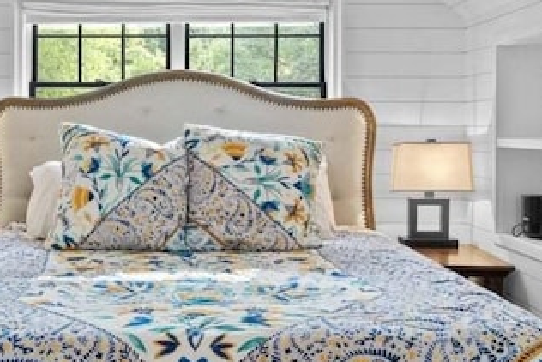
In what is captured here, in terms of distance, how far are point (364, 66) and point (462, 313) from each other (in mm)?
2387

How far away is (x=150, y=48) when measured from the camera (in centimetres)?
435

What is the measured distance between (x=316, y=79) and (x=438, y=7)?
711 mm

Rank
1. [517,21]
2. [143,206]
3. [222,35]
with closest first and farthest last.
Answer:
[143,206], [517,21], [222,35]

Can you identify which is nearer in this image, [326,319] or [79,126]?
[326,319]

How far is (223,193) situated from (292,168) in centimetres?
30

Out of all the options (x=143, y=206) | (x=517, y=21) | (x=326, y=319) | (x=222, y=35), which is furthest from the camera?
(x=222, y=35)

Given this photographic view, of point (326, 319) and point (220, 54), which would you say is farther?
point (220, 54)

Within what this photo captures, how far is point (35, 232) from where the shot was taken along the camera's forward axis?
11.2 feet

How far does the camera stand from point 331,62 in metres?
4.33

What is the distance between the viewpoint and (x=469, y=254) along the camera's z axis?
12.8 ft

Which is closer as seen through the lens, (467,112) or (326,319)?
(326,319)

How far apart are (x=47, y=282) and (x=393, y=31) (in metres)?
2.52

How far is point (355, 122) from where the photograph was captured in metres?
4.09

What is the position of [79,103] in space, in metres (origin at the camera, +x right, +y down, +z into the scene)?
(-0.93, -0.38, 3.98)

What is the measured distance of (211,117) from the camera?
4.04 metres

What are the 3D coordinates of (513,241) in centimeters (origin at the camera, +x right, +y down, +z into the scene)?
(106, 26, 379)

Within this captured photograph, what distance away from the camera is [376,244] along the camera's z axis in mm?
3314

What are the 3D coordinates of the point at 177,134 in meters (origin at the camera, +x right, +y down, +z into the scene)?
(-0.46, -0.23, 4.02)

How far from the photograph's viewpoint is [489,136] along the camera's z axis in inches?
157

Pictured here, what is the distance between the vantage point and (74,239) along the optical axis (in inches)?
121

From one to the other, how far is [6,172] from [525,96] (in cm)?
244

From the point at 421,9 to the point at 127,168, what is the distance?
1908 mm
